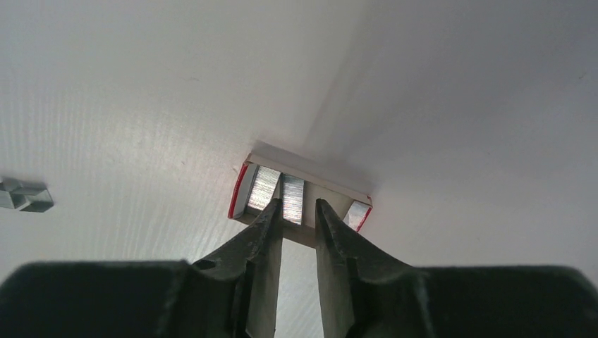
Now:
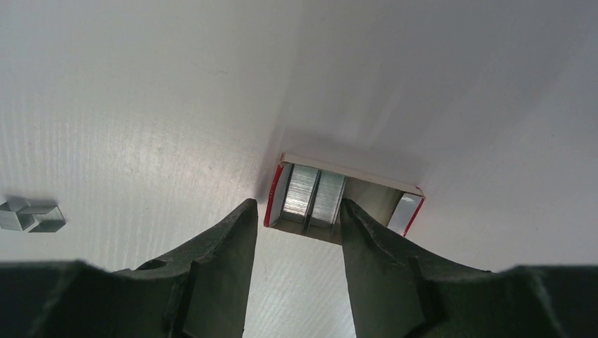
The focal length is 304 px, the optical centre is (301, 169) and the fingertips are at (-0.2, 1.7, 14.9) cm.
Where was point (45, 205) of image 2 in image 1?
[36, 187]
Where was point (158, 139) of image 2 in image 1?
[137, 135]
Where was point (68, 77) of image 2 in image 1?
[60, 75]
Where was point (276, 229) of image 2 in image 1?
[239, 221]
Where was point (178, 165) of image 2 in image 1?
[155, 159]
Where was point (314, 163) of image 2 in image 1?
[276, 165]
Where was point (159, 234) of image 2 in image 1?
[136, 221]
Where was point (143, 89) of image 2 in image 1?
[125, 90]
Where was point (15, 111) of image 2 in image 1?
[13, 102]
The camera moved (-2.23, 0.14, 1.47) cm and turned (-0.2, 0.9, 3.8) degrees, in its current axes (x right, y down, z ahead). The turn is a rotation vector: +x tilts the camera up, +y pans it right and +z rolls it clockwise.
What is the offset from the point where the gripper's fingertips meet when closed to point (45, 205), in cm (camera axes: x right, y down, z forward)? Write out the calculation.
Same point in image 1: (36, 187)
Lens distortion: small
Without the rotation = (36, 187) rotated by (0.2, -0.9, -3.8) degrees = (29, 204)
Parallax in x = 29 - 45 = -16 px
Pixels from centre = 29 - 301 = -272 px
Depth = (focal length * move right - pixels from centre * move ahead) / parallax = (304 * (-2.23) - (-272) * 1.47) / (-16) = (-677.92 - (-399.84)) / (-16) = -278.08 / (-16) = 17.4 cm
Right of the camera ~ -14.9 cm
Down from the camera ~ 2.1 cm
From the fingertips = (right, down, depth) - fingertips = (-14.9, 2.1, 17.4) - (-0.2, 1.7, 14.9) = (-14.7, 0.4, 2.5) cm
Between the fingers? no
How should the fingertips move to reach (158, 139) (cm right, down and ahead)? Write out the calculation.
Same point in image 1: (137, 135)
Lens distortion: small
Without the rotation = (137, 135) rotated by (0.2, -0.9, -3.8) degrees = (129, 145)
Parallax in x = 129 - 158 = -29 px
Pixels from centre = 129 - 301 = -172 px
Depth = (focal length * move right - pixels from centre * move ahead) / parallax = (304 * (-2.23) - (-172) * 1.47) / (-29) = (-677.92 - (-252.84)) / (-29) = -425.08 / (-29) = 14.7 cm
Right of the camera = (x - centre x) * depth / focal length = (158 - 301) * 14.7 / 304 = -6.9 cm
Down from the camera = (y - centre y) * depth / focal length = (139 - 169) * 14.7 / 304 = -1.5 cm
From the fingertips = (right, down, depth) - fingertips = (-6.9, -1.5, 14.7) - (-0.2, 1.7, 14.9) = (-6.7, -3.2, -0.2) cm
Between the fingers? no
